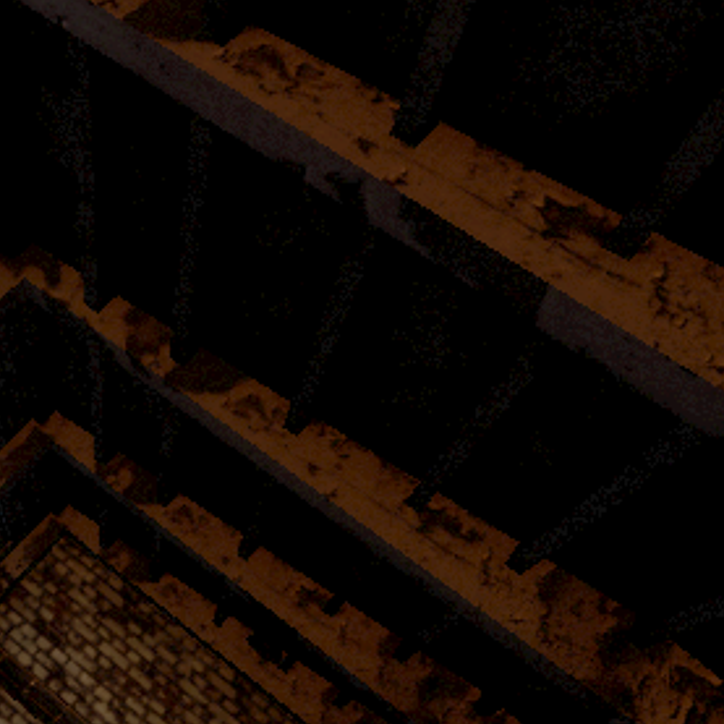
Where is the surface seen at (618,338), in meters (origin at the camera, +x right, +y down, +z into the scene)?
(1.64, -0.11, 6.18)

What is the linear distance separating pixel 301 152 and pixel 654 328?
9.05 ft

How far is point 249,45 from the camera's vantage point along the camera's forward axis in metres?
6.82

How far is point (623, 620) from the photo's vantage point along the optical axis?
9972mm

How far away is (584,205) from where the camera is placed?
6671mm

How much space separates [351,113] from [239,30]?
1146 mm

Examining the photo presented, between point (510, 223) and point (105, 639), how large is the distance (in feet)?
46.1

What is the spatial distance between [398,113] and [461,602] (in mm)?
5630

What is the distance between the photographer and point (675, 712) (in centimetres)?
953

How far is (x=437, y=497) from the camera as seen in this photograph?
10.2 metres

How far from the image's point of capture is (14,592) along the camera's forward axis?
55.1 feet

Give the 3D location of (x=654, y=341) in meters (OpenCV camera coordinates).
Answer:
(1.85, -0.08, 6.11)

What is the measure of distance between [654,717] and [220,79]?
7840 mm

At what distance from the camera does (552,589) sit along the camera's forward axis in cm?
996

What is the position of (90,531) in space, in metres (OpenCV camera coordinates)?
(-6.06, 3.78, 17.62)

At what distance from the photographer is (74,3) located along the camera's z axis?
22.3 ft

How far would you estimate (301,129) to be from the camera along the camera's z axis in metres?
6.45
